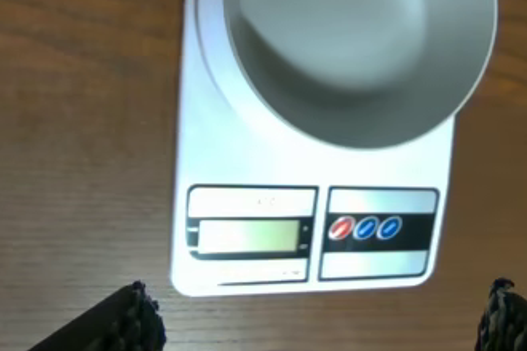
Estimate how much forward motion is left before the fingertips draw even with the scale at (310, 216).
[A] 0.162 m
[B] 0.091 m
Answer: [A]
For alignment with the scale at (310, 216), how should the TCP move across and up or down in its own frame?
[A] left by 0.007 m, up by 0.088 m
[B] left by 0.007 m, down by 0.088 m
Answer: [B]
